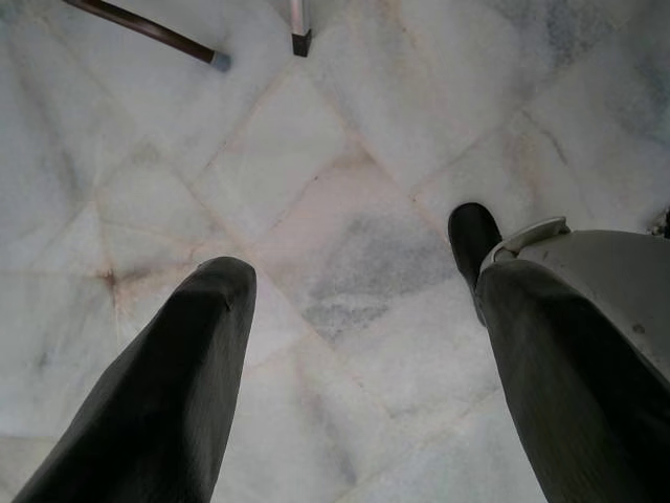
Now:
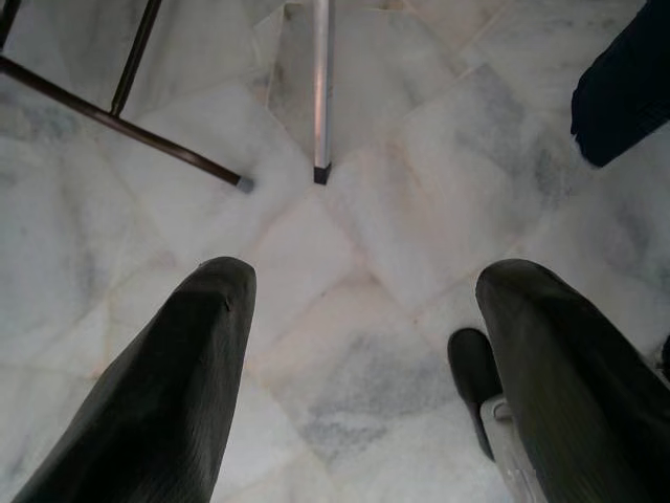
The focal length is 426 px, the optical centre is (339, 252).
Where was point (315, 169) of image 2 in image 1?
[294, 37]
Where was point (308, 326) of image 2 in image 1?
[303, 212]
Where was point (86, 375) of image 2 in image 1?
[89, 275]
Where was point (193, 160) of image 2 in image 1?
[158, 35]
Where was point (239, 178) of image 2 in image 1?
[212, 54]
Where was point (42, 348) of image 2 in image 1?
[39, 252]
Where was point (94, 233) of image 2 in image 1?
[67, 129]
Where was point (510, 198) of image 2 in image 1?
[517, 57]
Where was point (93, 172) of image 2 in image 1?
[51, 59]
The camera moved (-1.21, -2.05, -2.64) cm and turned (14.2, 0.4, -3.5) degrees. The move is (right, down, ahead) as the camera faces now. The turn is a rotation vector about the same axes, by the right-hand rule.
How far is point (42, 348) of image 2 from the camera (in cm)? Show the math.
In image 1: (39, 252)
Lens distortion: small
Corrected for the turn = (39, 252) rotated by (-14.2, -0.4, 3.5) degrees = (24, 341)
Disparity in x = 24 - 42 = -18 px
Pixels from centre = 24 - 339 = -315 px
Depth = (focal length * move right - pixels from centre * move ahead) / disparity = (426 * (-1.21) - (-315) * (-2.64)) / (-18) = (-515.46 - 831.6) / (-18) = -1347.06 / (-18) = 74.8 cm
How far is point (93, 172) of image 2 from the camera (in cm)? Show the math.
In image 1: (51, 59)
Lens distortion: small
Corrected for the turn = (51, 59) rotated by (-14.2, -0.4, 3.5) degrees = (78, 159)
Disparity in x = 78 - 93 = -15 px
Pixels from centre = 78 - 339 = -261 px
Depth = (focal length * move right - pixels from centre * move ahead) / disparity = (426 * (-1.21) - (-261) * (-2.64)) / (-15) = (-515.46 - 689.04) / (-15) = -1204.5 / (-15) = 80.3 cm
